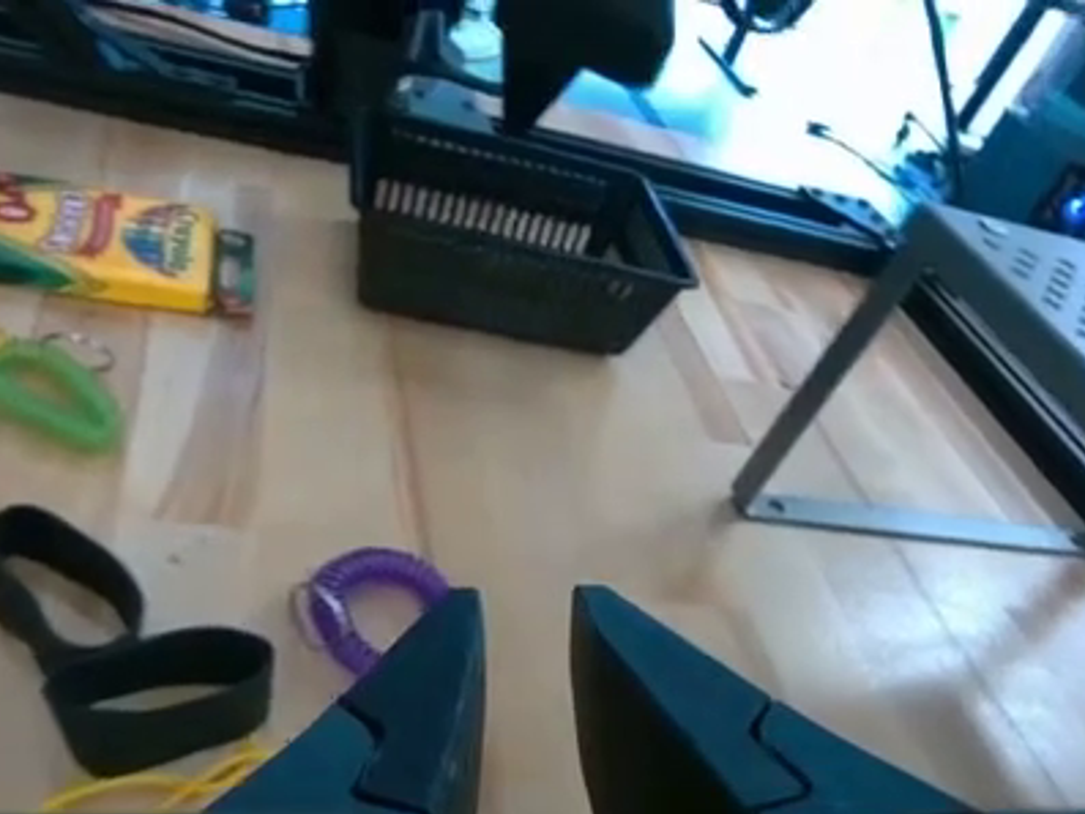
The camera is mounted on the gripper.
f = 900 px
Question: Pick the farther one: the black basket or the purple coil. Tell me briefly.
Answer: The more distant is the black basket.

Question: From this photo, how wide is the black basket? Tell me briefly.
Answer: 151 millimeters wide.

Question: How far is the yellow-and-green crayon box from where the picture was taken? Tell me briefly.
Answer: 352 millimeters, roughly.

